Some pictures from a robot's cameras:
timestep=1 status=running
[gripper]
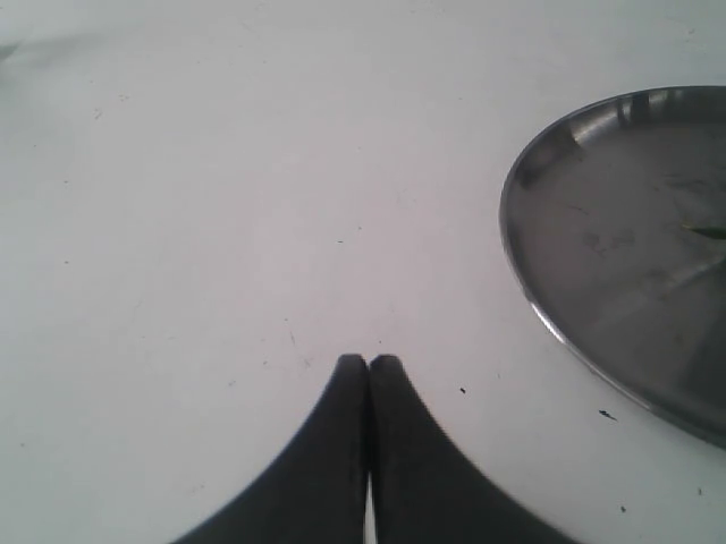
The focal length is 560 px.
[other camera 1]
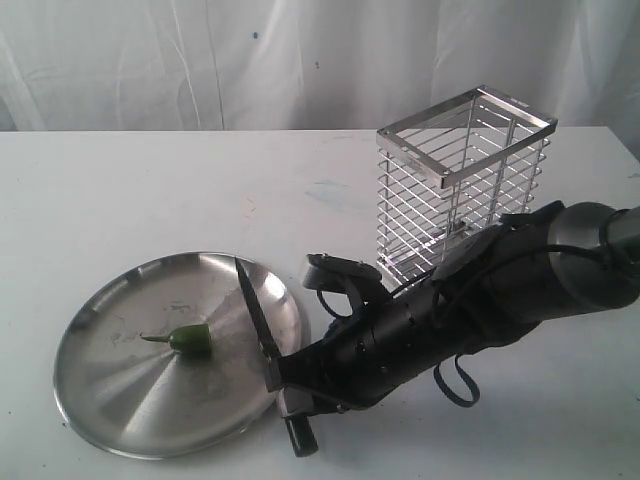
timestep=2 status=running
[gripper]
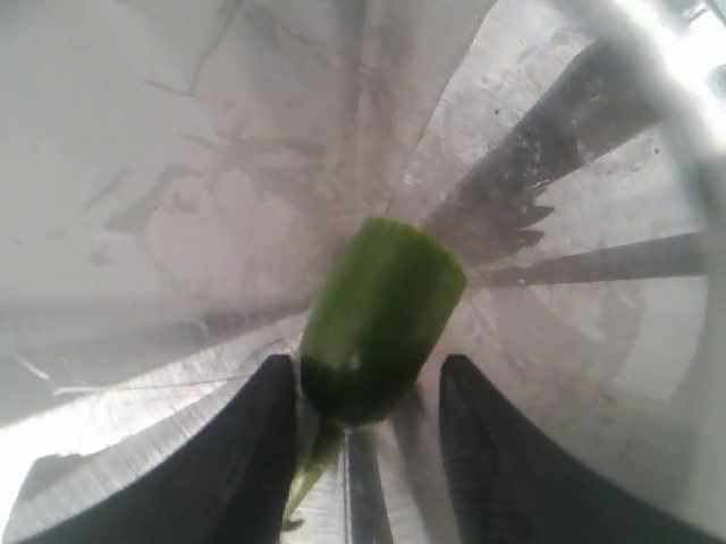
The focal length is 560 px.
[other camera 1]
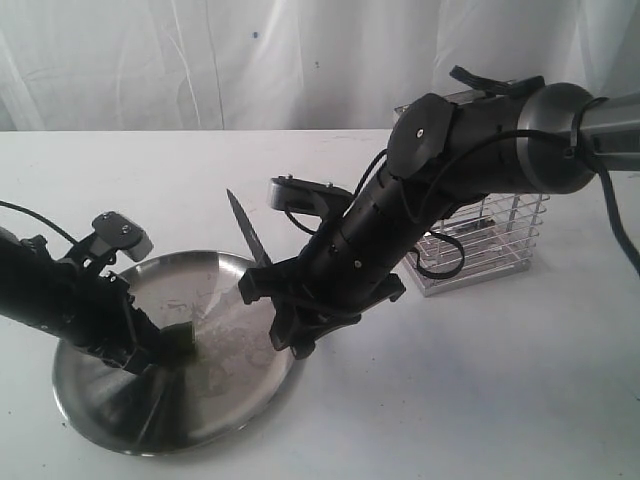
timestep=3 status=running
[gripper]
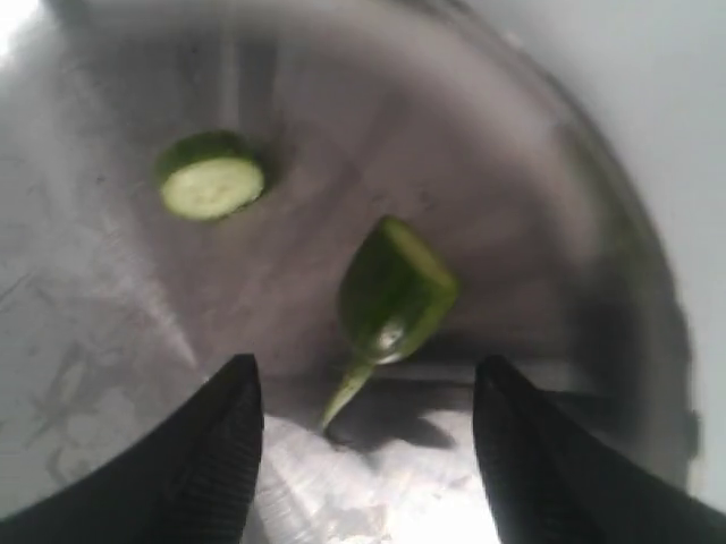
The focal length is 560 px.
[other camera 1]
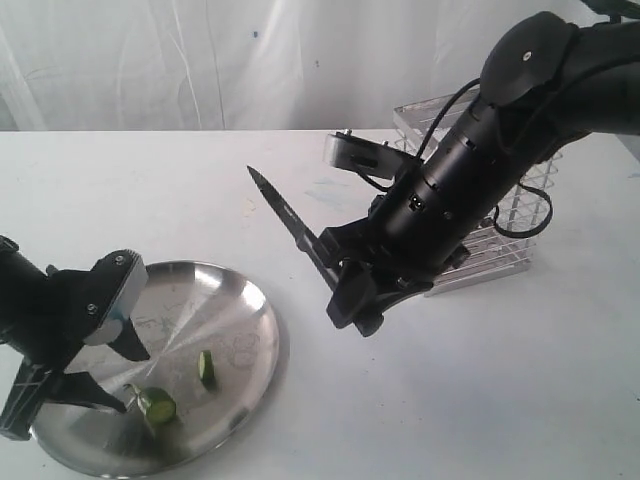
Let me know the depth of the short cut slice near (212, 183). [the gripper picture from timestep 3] 14.2 centimeters
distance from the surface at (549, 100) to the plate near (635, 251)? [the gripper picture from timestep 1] 15.7 centimeters
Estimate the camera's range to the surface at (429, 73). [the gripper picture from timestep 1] 44.3 centimeters
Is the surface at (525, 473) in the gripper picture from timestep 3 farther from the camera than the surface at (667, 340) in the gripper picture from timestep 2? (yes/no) No
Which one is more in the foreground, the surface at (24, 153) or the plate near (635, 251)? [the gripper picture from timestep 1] The plate near (635, 251)
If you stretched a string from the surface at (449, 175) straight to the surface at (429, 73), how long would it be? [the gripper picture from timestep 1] 13.2 centimeters
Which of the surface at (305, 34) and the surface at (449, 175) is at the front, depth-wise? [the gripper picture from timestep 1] The surface at (449, 175)
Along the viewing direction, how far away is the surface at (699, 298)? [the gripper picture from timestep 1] 26.4 centimeters
